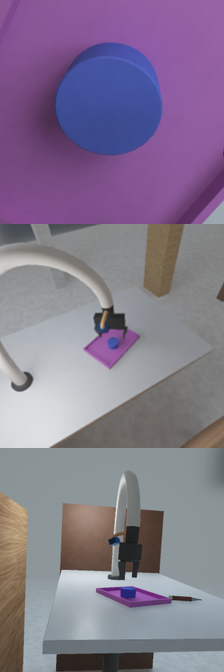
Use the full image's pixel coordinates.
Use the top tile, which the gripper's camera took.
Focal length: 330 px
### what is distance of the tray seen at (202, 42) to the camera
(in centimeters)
It's roughly 18.9 centimeters from the lens.

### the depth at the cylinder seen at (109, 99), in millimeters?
172 millimeters from the camera.

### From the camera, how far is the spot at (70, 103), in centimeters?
Maybe 17.5 centimeters.

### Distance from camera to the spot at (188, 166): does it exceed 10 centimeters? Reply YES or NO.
YES

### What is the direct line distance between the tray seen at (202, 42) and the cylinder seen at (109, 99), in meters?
Close to 0.066 meters.

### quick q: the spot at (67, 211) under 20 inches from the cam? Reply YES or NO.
YES

